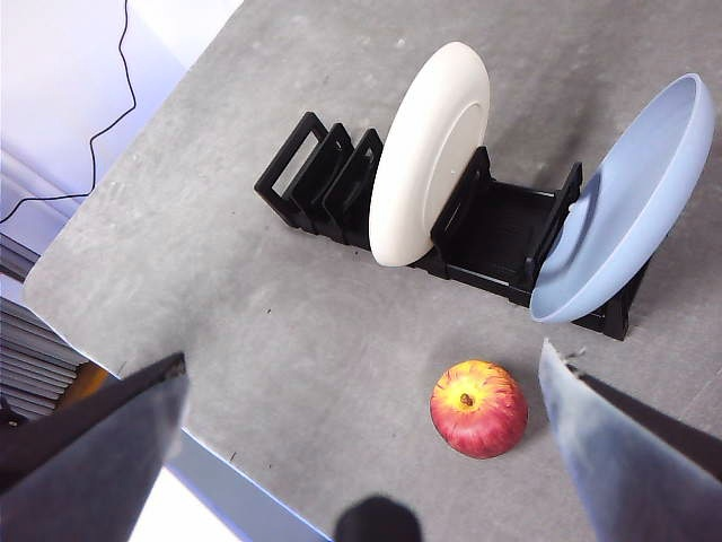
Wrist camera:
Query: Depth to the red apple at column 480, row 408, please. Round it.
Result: 37 cm, roughly.
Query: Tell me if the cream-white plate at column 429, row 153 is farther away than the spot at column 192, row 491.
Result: no
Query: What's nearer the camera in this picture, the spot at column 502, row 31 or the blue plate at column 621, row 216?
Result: The blue plate at column 621, row 216, by the look of it.
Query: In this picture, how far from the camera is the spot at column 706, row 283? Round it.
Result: Close to 41 cm.
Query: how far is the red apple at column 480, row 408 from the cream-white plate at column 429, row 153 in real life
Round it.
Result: roughly 19 cm
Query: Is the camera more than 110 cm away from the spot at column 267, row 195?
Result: no
